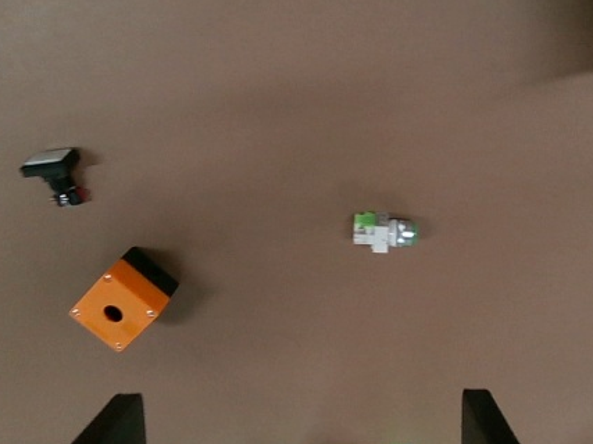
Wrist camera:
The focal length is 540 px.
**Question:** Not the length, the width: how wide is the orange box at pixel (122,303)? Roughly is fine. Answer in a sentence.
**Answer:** The span of the orange box at pixel (122,303) from edge to edge is 10 cm.

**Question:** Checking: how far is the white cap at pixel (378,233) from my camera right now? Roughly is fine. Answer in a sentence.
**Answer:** The depth of the white cap at pixel (378,233) is 54 cm.

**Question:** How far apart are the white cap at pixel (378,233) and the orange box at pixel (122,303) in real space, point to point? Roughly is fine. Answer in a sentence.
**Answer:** Measured in 3D, the distance from the white cap at pixel (378,233) to the orange box at pixel (122,303) is 28 cm.

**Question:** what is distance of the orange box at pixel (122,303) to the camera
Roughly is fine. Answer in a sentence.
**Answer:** The orange box at pixel (122,303) is at a depth of 57 cm.

